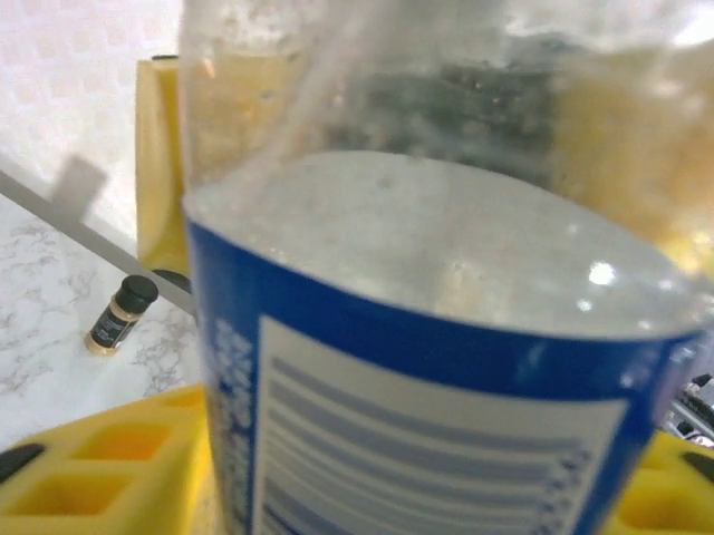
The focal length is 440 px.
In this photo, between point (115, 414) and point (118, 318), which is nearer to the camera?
point (115, 414)

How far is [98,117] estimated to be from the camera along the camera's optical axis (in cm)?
61.4

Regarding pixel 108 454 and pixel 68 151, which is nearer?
pixel 108 454

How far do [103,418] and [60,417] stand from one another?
0.456m

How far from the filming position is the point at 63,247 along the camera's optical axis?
0.597 metres

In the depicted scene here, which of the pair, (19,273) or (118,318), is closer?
(118,318)

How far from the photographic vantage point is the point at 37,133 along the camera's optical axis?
2.048 feet

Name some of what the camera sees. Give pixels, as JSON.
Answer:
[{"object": "label", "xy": [446, 369]}]

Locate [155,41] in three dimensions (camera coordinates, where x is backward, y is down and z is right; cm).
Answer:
(-57.2, -29.6, -26.4)

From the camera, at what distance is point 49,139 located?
24.71 inches

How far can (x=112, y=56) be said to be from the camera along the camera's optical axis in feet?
1.905

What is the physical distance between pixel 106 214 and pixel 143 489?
72.4 cm

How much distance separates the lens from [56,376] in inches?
18.04

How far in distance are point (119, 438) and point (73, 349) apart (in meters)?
0.517

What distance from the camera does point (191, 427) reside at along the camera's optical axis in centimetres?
7.0

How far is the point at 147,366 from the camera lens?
545 mm

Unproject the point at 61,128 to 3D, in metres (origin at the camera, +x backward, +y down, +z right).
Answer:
(-0.621, -0.197, -0.422)

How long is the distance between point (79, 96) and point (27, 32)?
0.299ft
